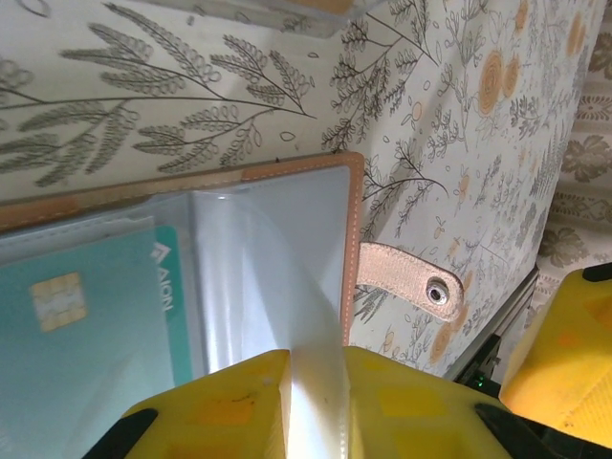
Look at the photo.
Query: Horizontally in the photo, is the path from the teal-blue plastic credit card at (x=87, y=326) to the open tan leather card holder at (x=353, y=240) to the right or to the left?
1: right
2: left
Result: 1
Query: What depth direction, closer to the camera or farther from it, takes the teal-blue plastic credit card at (x=87, y=326) to the open tan leather card holder at (x=353, y=240)?
1: farther
2: closer
Result: 1
Query: Toward the open tan leather card holder at (x=353, y=240), does the teal-blue plastic credit card at (x=87, y=326) need to move up or down in the image?
1: down
2: up
Result: 2
